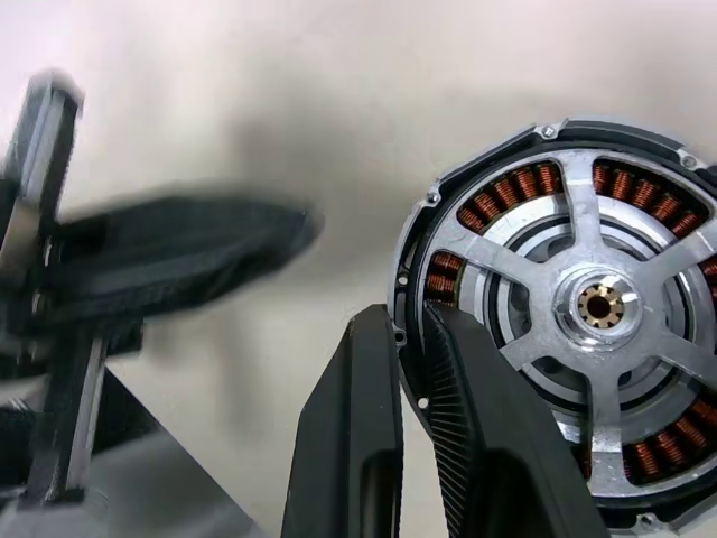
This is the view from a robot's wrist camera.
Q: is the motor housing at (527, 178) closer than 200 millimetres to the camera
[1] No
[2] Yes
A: 2
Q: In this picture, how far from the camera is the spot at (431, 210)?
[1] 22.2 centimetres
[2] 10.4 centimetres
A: 2
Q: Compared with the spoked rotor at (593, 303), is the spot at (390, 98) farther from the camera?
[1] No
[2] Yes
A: 2
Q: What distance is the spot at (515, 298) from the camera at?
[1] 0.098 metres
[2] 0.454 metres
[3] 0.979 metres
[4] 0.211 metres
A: 1
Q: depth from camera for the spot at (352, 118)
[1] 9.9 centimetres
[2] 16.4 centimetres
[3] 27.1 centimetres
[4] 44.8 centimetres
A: 2
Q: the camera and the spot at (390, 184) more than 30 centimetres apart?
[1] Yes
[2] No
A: 2
